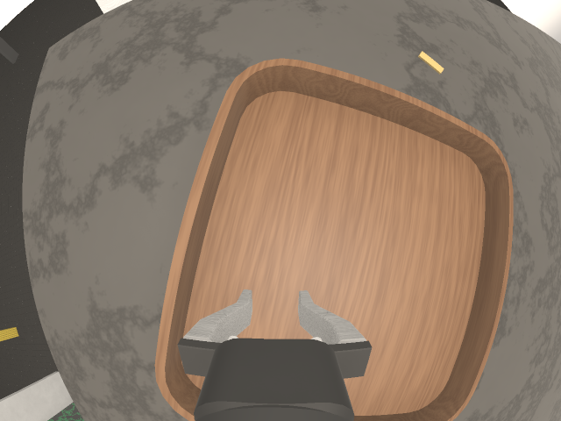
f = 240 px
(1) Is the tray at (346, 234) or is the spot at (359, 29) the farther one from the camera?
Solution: the spot at (359, 29)
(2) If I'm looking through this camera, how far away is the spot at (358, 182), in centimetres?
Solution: ~17.9 centimetres
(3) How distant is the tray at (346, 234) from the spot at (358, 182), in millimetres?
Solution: ~41 millimetres
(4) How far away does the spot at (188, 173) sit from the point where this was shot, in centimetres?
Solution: ~17.7 centimetres
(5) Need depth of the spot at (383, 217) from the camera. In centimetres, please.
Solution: ~17.6 centimetres
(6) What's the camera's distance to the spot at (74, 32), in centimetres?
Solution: ~20.1 centimetres
